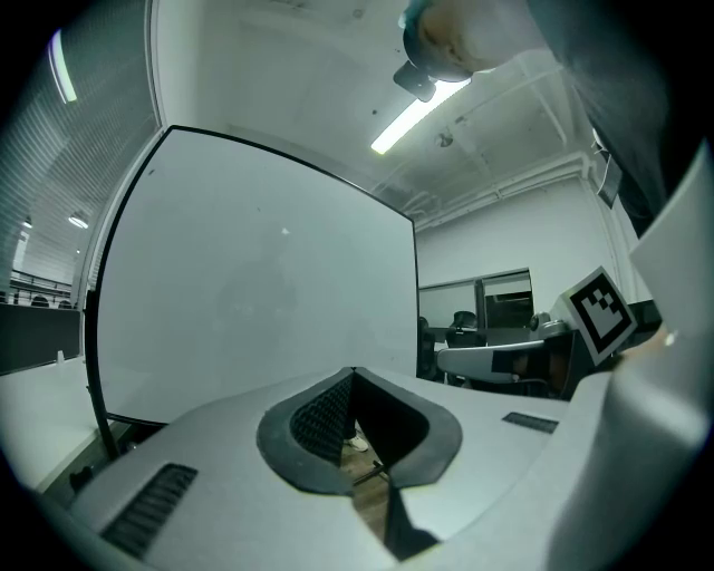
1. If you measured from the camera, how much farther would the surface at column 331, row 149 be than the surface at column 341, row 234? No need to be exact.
approximately 126 cm
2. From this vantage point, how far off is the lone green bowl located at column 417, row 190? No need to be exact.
This image doesn't seem to have a lone green bowl in it.
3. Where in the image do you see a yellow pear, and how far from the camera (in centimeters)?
No yellow pear in view, so I can't say.
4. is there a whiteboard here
yes
